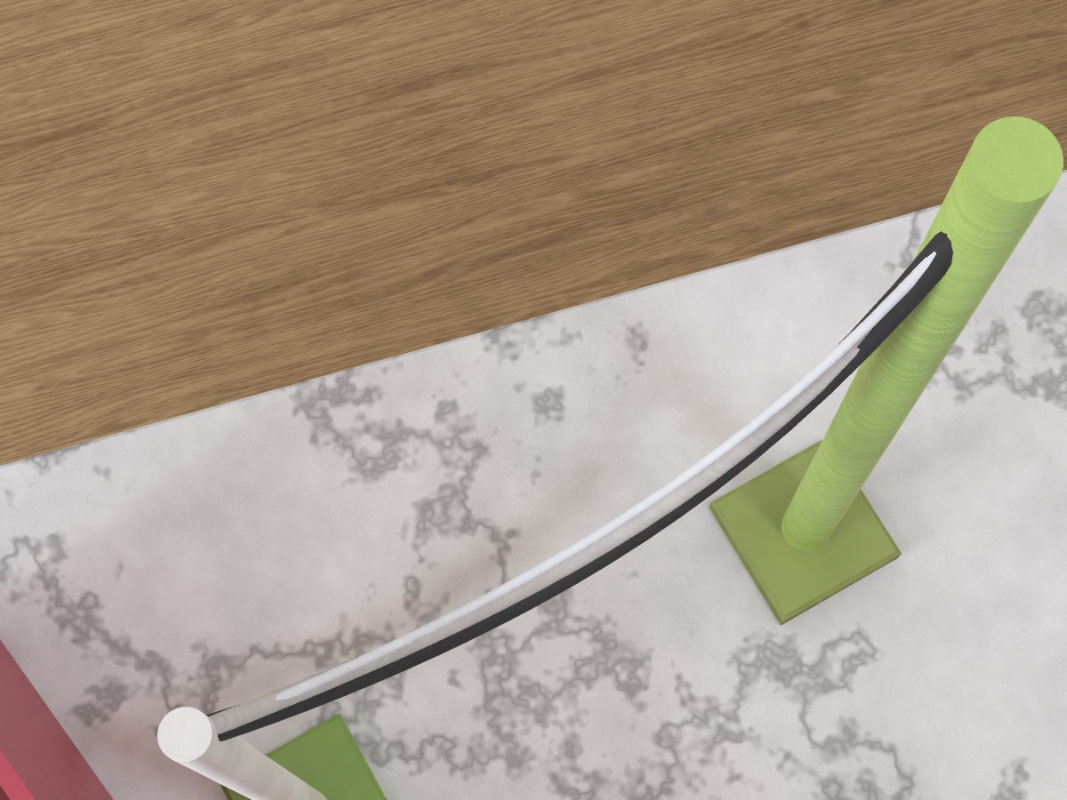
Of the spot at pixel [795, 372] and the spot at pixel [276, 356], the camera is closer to the spot at pixel [795, 372].
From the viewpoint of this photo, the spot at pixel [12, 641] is 35 in away.
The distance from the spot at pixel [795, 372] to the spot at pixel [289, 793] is 13 in.
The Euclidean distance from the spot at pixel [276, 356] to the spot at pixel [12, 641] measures 35 in.
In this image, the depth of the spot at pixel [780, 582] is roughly 34 in.
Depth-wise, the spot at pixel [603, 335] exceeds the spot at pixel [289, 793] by 8 in.
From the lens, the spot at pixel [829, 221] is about 71 in away.
